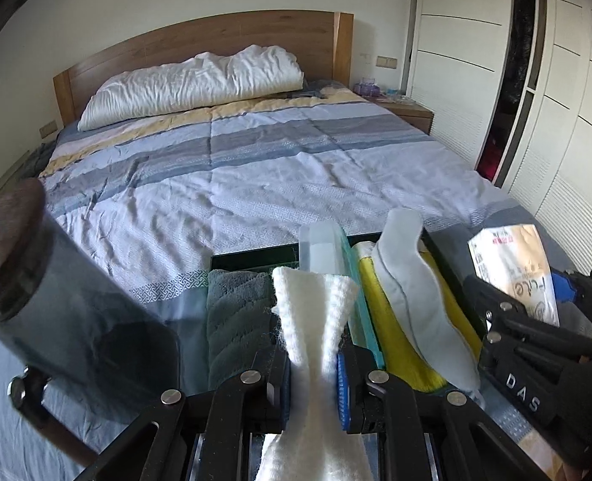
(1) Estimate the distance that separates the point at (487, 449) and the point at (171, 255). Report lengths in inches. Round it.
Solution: 17 in
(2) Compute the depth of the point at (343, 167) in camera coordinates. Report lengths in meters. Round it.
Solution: 0.54 m
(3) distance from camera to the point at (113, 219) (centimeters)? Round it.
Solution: 45 cm
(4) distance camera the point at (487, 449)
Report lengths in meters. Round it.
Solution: 0.04 m
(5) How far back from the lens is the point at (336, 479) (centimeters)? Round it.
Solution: 6 cm
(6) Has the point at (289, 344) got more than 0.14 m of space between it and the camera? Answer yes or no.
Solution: no
